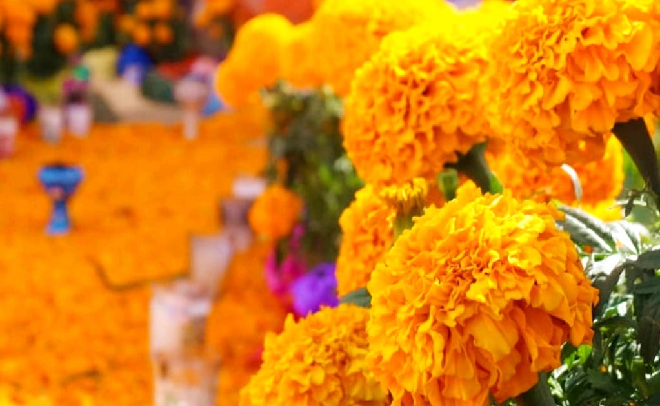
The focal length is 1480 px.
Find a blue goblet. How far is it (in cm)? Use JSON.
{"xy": [60, 193], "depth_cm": 364.8}
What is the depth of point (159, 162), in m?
4.48
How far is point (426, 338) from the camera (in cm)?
138.5
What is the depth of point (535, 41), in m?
1.51
